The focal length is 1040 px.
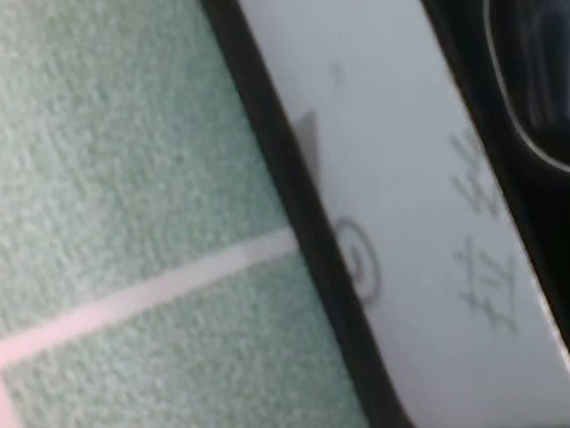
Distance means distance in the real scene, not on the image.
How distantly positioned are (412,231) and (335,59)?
0.062 ft

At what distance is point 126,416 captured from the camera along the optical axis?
10.8 centimetres

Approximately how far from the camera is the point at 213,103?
0.391 feet

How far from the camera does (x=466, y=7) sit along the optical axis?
0.092 metres

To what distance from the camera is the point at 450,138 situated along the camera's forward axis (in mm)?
94

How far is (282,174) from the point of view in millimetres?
118

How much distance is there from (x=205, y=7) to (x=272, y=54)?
12mm

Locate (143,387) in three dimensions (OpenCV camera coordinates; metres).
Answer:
(-0.014, 0.018, 0.109)

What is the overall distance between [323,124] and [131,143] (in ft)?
0.069

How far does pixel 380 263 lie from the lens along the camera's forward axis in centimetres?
11.0

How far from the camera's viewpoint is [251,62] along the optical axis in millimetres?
117

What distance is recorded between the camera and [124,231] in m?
0.112

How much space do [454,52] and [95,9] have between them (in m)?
0.045

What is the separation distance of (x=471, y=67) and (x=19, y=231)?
0.160ft

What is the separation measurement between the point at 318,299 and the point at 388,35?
3.5 centimetres

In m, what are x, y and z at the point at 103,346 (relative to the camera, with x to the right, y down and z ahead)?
(-0.018, 0.013, 0.109)

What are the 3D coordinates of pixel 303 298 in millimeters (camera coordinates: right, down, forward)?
(2, 9, 117)

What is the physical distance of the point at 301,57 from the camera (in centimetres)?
11.0
